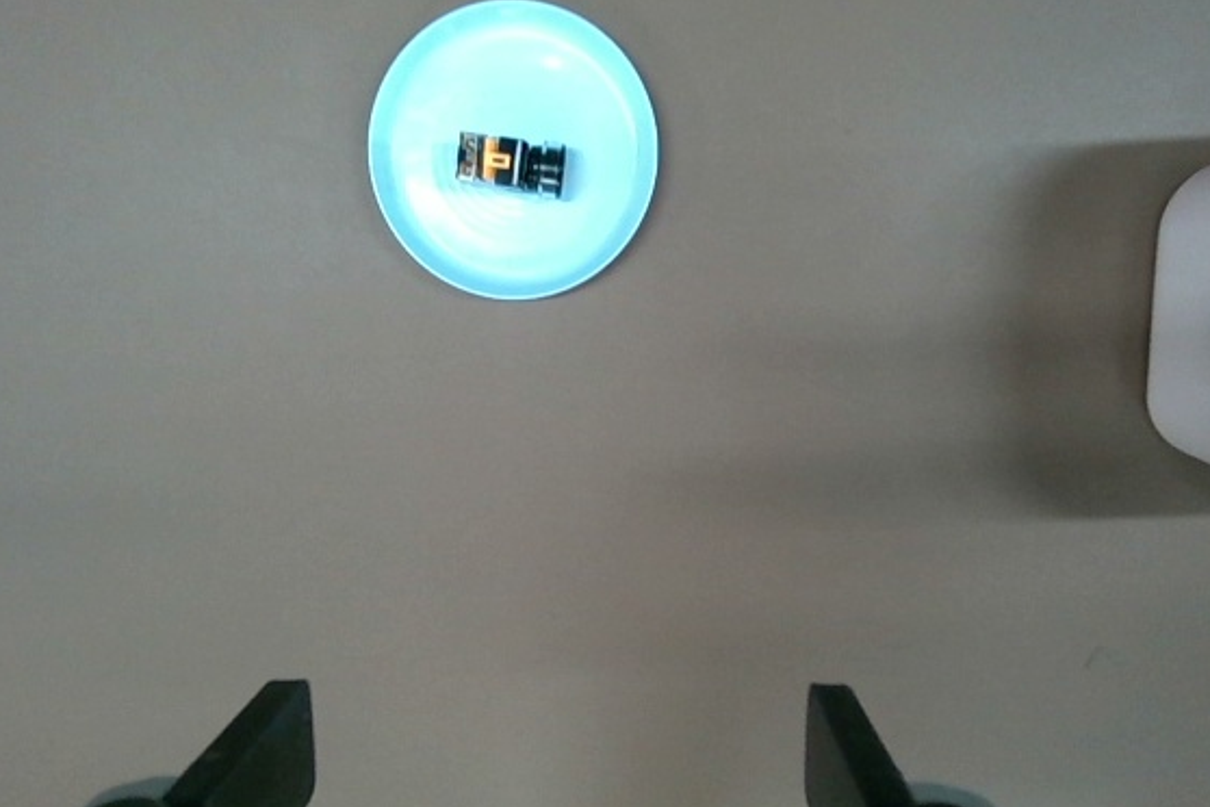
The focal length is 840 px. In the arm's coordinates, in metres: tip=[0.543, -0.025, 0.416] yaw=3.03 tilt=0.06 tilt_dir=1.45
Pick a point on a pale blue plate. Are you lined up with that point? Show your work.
Pale blue plate: at (562, 252)
Going straight down, the gripper lands at: (597, 415)
Gap right in the image: about -0.020 m
Gap up in the image: about 0.110 m
Image right, in the arm's axes = (cos(yaw), sin(yaw)) = (cos(3.03), sin(3.03)) = (-0.994, 0.111)
Image up, in the arm's axes = (-sin(yaw), cos(yaw)) = (-0.111, -0.994)
Move = gap right * image right + gap up * image up = -0.020 * (-0.994, 0.111) + 0.110 * (-0.111, -0.994) = (0.008, -0.112) m
Target = tip + move = (0.543, -0.025) + (0.008, -0.112) = (0.551, -0.137) m
Length of the move = sqrt(0.008^2 + (-0.112)^2) = 0.112 m
Lined up (within 0.02 m)? 0.112 >= 0.02, so no
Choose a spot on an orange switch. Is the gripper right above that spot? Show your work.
Orange switch: at (517, 165)
Going straight down, the gripper lands at: (597, 415)
Gap right in the image: about -0.045 m
Gap up in the image: about 0.163 m
Image right, in the arm's axes = (cos(yaw), sin(yaw)) = (cos(3.03), sin(3.03)) = (-0.994, 0.111)
Image up, in the arm's axes = (-sin(yaw), cos(yaw)) = (-0.111, -0.994)
Move = gap right * image right + gap up * image up = -0.045 * (-0.994, 0.111) + 0.163 * (-0.111, -0.994) = (0.027, -0.167) m
Target = tip + move = (0.543, -0.025) + (0.027, -0.167) = (0.570, -0.192) m
Length of the move = sqrt(0.027^2 + (-0.167)^2) = 0.169 m
Lined up (within 0.02 m)? 0.169 >= 0.02, so no
